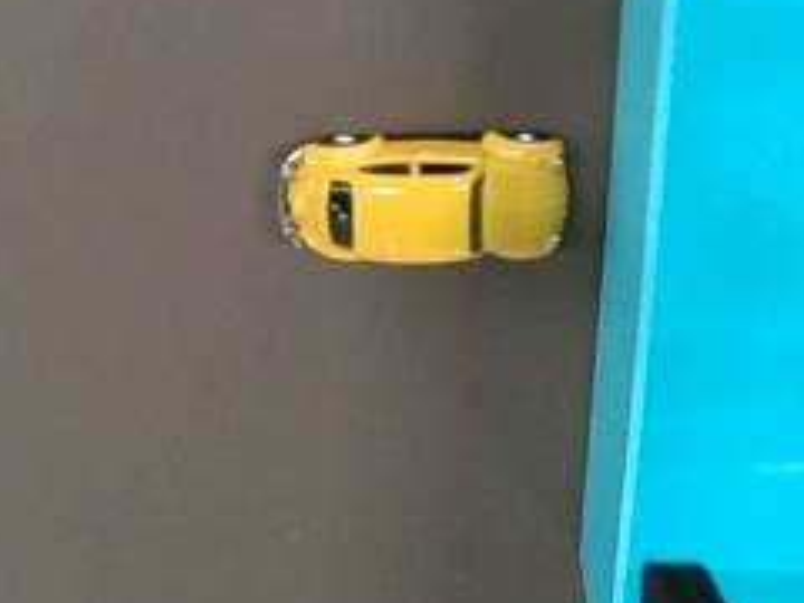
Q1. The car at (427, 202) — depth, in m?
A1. I'd estimate 0.470 m.

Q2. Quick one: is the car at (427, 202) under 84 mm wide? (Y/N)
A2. Y

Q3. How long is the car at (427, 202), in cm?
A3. It comes to about 11.0 cm.

